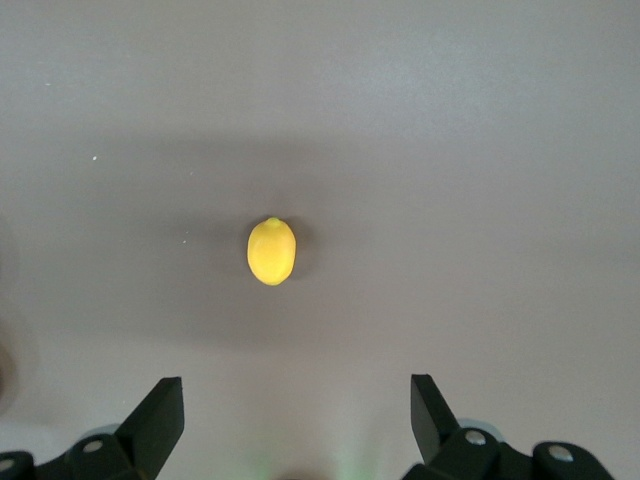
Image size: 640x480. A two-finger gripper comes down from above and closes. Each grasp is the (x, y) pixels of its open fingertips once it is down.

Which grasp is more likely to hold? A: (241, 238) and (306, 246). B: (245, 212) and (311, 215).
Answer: A

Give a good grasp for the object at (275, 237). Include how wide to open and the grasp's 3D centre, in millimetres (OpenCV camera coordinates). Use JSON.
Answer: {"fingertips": [[244, 249], [303, 251]], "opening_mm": 80, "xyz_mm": [-65, 12, 517]}

